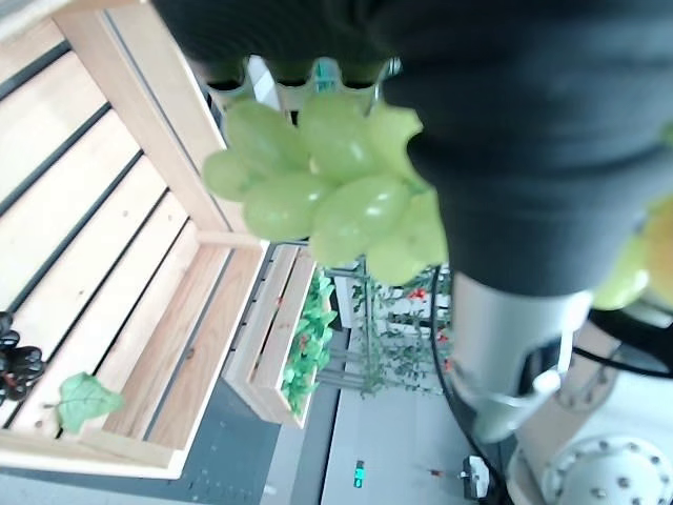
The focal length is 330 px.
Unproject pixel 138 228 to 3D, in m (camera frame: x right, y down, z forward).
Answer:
(-0.239, -0.049, 0.384)

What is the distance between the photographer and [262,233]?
4.19 inches

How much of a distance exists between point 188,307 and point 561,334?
440 mm

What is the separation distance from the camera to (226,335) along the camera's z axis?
422mm

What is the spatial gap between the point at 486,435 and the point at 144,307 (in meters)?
0.41

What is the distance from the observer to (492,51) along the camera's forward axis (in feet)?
0.14

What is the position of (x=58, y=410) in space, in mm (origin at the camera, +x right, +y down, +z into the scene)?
(-263, 128, 302)

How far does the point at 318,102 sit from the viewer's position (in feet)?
0.33

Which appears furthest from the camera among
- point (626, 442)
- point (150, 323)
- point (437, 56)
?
point (150, 323)

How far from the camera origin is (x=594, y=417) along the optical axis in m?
0.14

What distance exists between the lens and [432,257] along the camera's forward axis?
0.10m

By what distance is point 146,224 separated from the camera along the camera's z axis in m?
0.40

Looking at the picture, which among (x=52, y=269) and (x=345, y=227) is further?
(x=52, y=269)

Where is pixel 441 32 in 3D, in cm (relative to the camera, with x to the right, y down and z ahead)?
(1.4, -3.4, 4.6)

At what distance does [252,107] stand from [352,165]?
3.7 centimetres

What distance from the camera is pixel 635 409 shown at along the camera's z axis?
5.18 inches

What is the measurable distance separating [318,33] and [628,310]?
0.16m

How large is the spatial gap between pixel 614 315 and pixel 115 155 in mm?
438

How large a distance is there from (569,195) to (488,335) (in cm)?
3.4

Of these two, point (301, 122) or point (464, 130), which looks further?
point (301, 122)

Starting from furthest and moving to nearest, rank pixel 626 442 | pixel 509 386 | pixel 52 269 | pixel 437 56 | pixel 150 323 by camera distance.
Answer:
pixel 150 323 > pixel 52 269 > pixel 626 442 > pixel 509 386 > pixel 437 56

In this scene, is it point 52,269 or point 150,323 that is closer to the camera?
point 52,269

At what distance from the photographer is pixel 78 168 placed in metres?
0.31
